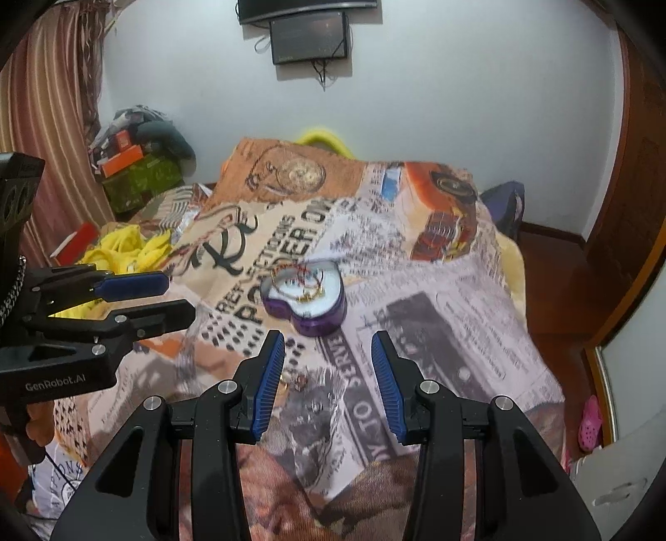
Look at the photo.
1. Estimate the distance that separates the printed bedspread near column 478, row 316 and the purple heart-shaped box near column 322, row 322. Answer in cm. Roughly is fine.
The distance is about 18cm.
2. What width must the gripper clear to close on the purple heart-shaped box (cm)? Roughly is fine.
10cm wide.
